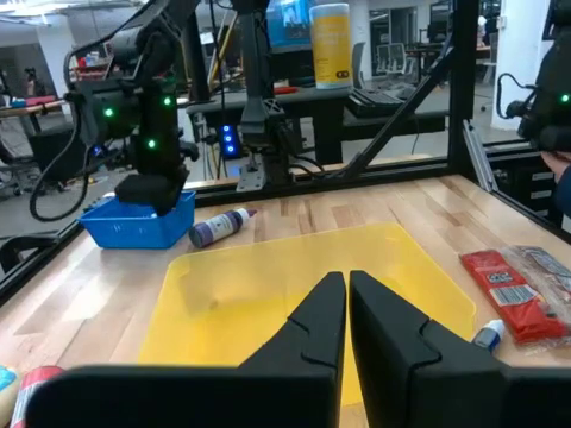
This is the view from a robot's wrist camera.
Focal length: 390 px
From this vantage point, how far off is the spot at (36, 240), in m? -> 0.610 meters
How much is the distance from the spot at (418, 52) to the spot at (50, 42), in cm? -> 380.2 centimeters
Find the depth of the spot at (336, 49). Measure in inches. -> 41.6 inches
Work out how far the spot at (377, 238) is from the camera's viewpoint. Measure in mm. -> 461 millimeters
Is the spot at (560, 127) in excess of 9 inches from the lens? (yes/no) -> Yes
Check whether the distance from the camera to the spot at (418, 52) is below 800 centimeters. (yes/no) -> Yes
